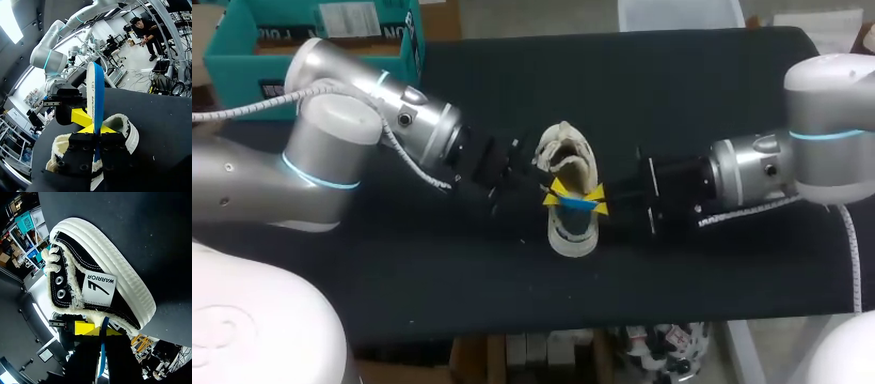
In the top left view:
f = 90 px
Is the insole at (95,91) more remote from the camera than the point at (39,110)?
Nope
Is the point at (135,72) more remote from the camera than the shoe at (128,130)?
Yep
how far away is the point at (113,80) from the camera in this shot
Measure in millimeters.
1705
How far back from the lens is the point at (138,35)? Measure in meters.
2.27
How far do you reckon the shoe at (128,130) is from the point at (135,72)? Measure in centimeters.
189
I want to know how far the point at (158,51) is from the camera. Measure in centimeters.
112
